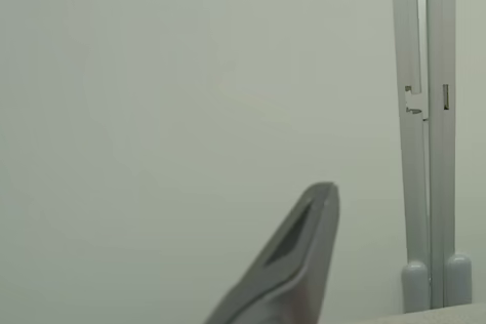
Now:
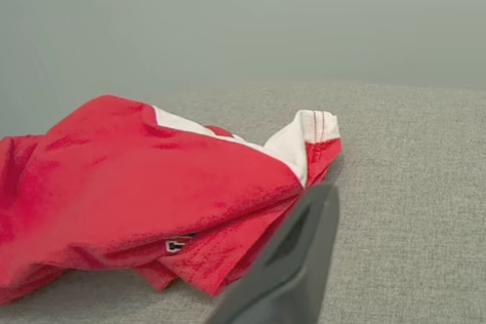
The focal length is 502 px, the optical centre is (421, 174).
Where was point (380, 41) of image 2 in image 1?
[224, 249]
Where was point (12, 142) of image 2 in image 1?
out of view
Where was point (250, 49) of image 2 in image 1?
[74, 282]
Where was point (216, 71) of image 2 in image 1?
[35, 311]
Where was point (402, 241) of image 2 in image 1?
out of view
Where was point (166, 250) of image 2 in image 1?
out of view
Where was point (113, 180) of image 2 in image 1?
out of view
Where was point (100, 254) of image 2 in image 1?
out of view
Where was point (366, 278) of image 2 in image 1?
out of view
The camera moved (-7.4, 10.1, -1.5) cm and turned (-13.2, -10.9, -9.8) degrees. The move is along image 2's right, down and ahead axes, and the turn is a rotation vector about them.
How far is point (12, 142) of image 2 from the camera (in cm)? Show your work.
Match in image 1: out of view, so can't triangulate
Depth ≈ 27.8 cm
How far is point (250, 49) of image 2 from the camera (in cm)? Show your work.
Match in image 1: (74, 282)
Lens distortion: too large to triangulate
Depth ≈ 74.2 cm
